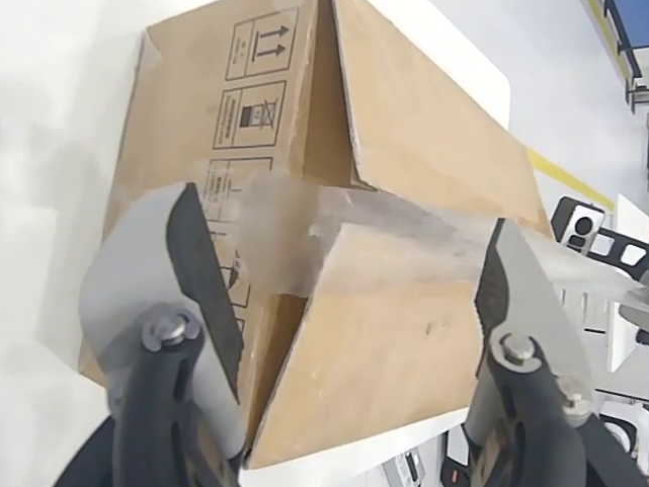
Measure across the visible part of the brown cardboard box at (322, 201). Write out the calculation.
Physical span ~ 31.8 cm
Edge pixels: (204, 7), (449, 410)
Span in the image = sqrt((449 - 204)**2 + (410 - 7)**2) = 472 px
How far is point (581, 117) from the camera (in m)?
3.575
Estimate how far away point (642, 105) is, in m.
5.402
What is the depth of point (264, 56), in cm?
24.3
